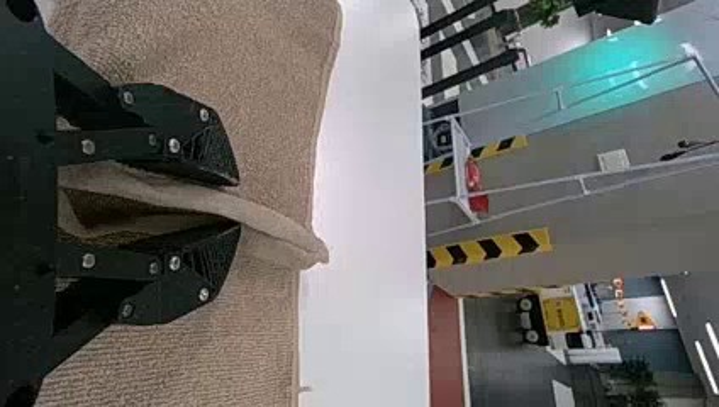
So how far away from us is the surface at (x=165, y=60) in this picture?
~19.1 centimeters.
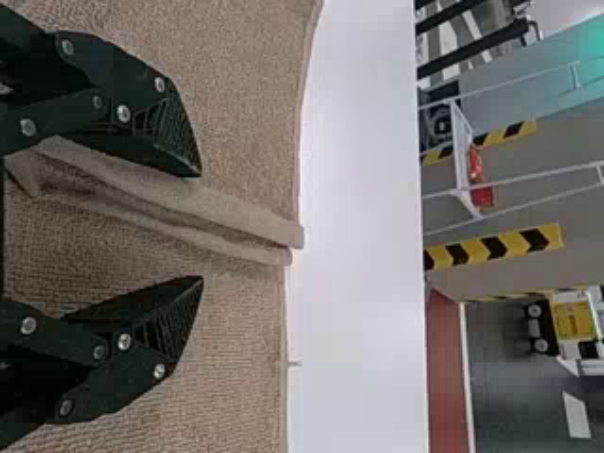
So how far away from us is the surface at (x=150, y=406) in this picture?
~18.0 centimeters.
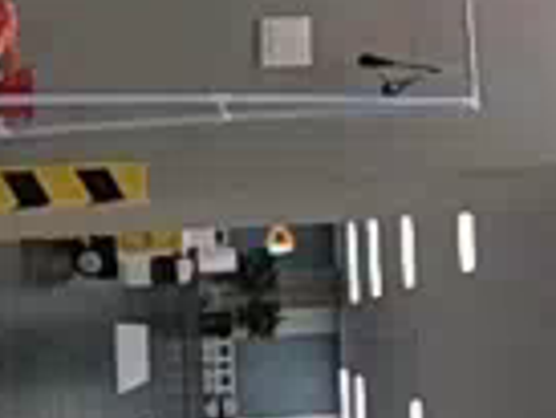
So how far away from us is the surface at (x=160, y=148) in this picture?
~220.0 centimeters.
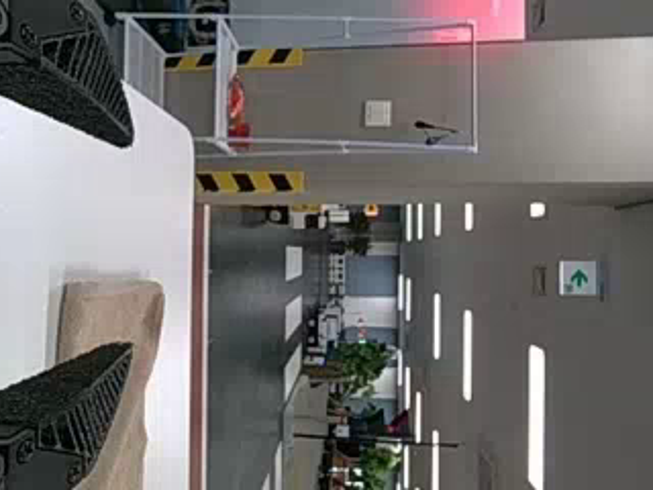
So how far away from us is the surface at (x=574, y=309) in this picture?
~339.6 centimeters.
